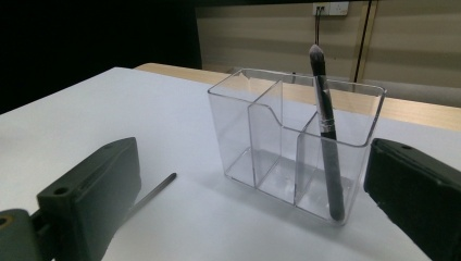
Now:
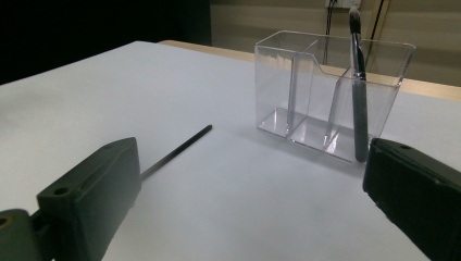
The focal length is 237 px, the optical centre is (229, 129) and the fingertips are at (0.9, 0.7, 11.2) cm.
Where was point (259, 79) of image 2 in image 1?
[218, 126]
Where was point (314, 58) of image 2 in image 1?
[272, 107]
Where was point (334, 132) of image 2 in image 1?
[306, 181]
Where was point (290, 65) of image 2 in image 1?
[247, 115]
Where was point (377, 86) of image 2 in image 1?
[342, 145]
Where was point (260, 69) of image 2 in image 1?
[217, 115]
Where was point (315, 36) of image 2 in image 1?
[280, 75]
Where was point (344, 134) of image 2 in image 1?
[318, 179]
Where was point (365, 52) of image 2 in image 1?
[334, 93]
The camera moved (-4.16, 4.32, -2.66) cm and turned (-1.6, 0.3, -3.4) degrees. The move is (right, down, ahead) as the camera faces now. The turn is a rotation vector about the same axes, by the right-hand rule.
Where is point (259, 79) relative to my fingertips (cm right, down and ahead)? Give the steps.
Match in image 1: (218, 126)
Lens distortion: small
Without the rotation = (218, 126) rotated by (1.6, -0.3, 3.4) degrees = (217, 119)
Shift in x = 217 − 259 = -42 px
Pixels from centre = 217 − 229 = -12 px
Depth = (focal length × move right − pixels from centre × move ahead) ÷ shift = (237 × (-4.16) − (-12) × (-2.66)) ÷ (-42) = (-985.92 − 31.92) ÷ (-42) = -1017.84 ÷ (-42) = 24.2 cm
Right of the camera = (x − centre x) × depth ÷ focal length = (259 − 229) × 24.2 ÷ 237 = 3.1 cm
Down from the camera = (y − centre y) × depth ÷ focal length = (79 − 129) × 24.2 ÷ 237 = -5.1 cm
From the fingertips = (right, down, depth) − fingertips = (3.1, -5.1, 24.2) − (0.9, 0.7, 11.2) = (2.2, -5.8, 13.0) cm
Between the fingers? no
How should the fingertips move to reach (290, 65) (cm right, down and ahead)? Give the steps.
Match in image 1: (247, 115)
Lens distortion: small
Without the rotation = (247, 115) rotated by (1.6, -0.3, 3.4) degrees = (247, 109)
Shift in y = 109 − 65 = 44 px
Pixels from centre = 109 − 129 = -20 px
Depth = (focal length × move down − pixels from centre × move ahead) ÷ shift = (237 × 4.32 − (-20) × (-2.66)) ÷ 44 = (1023.84 − 53.2) ÷ 44 = 970.64 ÷ 44 = 22.1 cm
Right of the camera = (x − centre x) × depth ÷ focal length = (290 − 229) × 22.1 ÷ 237 = 5.7 cm
Down from the camera = (y − centre y) × depth ÷ focal length = (65 − 129) × 22.1 ÷ 237 = -6.0 cm
From the fingertips = (right, down, depth) − fingertips = (5.7, -6.0, 22.1) − (0.9, 0.7, 11.2) = (4.8, -6.7, 10.9) cm
Between the fingers? no
